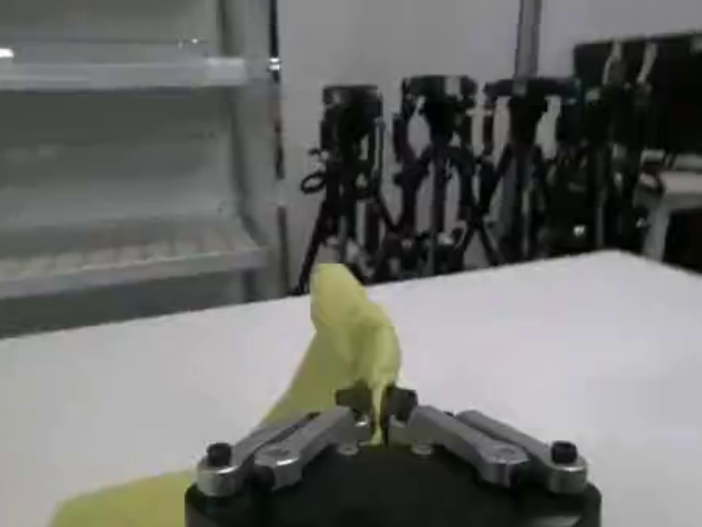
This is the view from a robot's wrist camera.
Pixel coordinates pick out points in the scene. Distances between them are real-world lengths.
The segment joining pixel (196, 355) and pixel (653, 319) has a length of 50 centimetres.
Measured from the camera, pixel (489, 215) sits behind pixel (199, 215) by 28 centimetres.
Pixel (653, 319) is at a depth of 59 centimetres.
For pixel (119, 60) versus pixel (196, 355), closer to the camera is pixel (196, 355).
The distance between the lens and pixel (26, 120) is 119 centimetres.
The depth of pixel (393, 85) is 173 centimetres.
Pixel (393, 85) and pixel (26, 120) are 107 centimetres apart.
